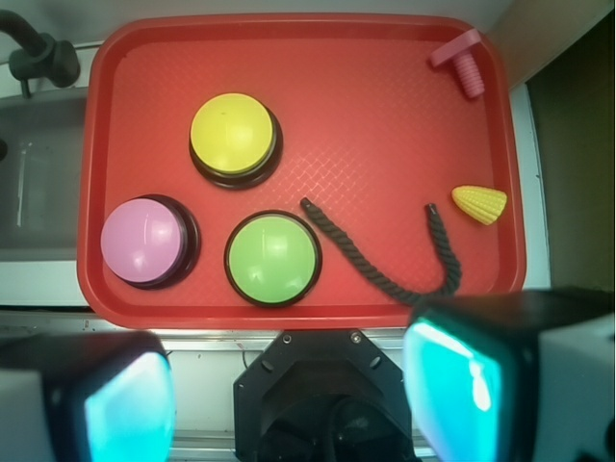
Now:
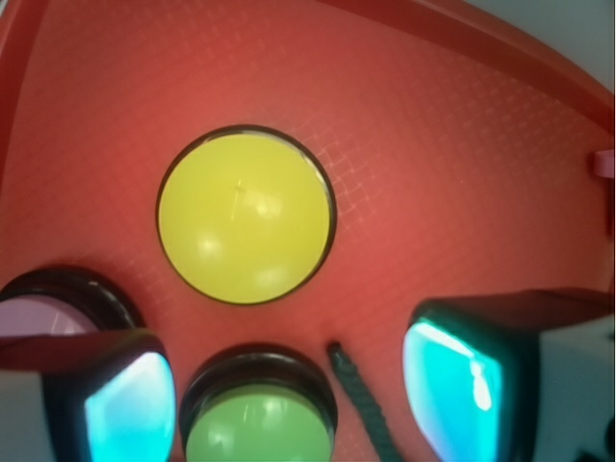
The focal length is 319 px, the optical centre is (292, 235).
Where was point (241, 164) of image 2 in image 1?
[223, 106]
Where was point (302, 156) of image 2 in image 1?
[250, 96]
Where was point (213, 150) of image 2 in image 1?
[210, 104]
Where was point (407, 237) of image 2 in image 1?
[328, 133]
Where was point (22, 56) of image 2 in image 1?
[107, 100]
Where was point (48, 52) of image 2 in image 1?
[120, 96]
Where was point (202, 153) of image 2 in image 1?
[205, 107]
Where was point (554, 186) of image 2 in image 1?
[409, 83]
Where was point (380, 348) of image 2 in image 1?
[335, 200]
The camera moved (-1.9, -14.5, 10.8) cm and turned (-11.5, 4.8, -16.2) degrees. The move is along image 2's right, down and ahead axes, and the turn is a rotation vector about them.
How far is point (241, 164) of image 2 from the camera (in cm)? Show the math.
Same point in image 1: (223, 106)
Lens distortion: small
Without the rotation = (223, 106) rotated by (11.5, -4.8, 16.2) degrees = (239, 0)
Parallax in y = 0 - 164 = -164 px
Pixels from centre = 0 - 235 = -235 px
Depth = (focal length * move down - pixels from centre * move ahead) / parallax = (319 * (-14.5) - (-235) * 10.8) / (-164) = (-4625.5 - (-2538)) / (-164) = -2087.5 / (-164) = 12.7 cm
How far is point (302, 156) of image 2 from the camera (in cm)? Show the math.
Same point in image 1: (250, 96)
Lens distortion: small
Without the rotation = (250, 96) rotated by (11.5, -4.8, 16.2) degrees = (272, -1)
Parallax in y = -1 - 156 = -157 px
Pixels from centre = -1 - 235 = -236 px
Depth = (focal length * move down - pixels from centre * move ahead) / parallax = (319 * (-14.5) - (-236) * 10.8) / (-157) = (-4625.5 - (-2548.8)) / (-157) = -2076.7 / (-157) = 13.2 cm
